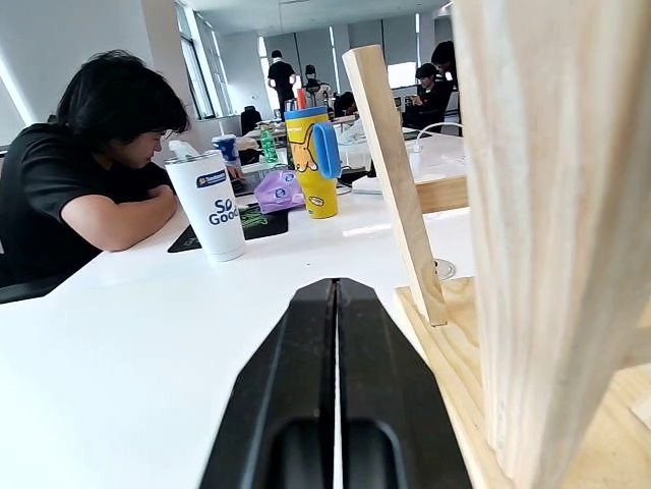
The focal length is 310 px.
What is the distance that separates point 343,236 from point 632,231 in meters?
0.48

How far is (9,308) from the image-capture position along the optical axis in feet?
1.57

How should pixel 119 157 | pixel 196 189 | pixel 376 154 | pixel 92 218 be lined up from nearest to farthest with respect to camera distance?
pixel 376 154 < pixel 196 189 < pixel 92 218 < pixel 119 157

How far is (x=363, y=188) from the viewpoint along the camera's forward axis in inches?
30.05

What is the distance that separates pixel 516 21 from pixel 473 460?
19.3 centimetres

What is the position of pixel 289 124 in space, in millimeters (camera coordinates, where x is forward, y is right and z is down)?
(584, -82, -269)

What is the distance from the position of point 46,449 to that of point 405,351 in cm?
32.6

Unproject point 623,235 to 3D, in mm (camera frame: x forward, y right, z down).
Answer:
(71, 68, -7)

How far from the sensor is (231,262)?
0.52 m

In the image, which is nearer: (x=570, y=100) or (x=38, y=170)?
(x=570, y=100)

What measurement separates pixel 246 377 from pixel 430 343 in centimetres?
22.1

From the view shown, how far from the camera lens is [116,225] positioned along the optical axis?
0.65 meters

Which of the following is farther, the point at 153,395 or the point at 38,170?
the point at 38,170

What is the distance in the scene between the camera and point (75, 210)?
63.4cm

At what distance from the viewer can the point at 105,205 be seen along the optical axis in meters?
0.65

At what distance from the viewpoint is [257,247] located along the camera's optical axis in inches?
22.12

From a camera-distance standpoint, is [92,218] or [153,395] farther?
[92,218]

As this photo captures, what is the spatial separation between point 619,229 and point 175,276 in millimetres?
531

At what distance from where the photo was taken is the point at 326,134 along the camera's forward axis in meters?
0.55

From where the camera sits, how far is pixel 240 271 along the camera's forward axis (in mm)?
480

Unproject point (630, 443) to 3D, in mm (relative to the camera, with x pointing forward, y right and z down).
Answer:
(178, 176, 105)

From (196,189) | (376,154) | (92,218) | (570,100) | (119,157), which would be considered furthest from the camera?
(119,157)

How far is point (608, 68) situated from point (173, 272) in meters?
0.56
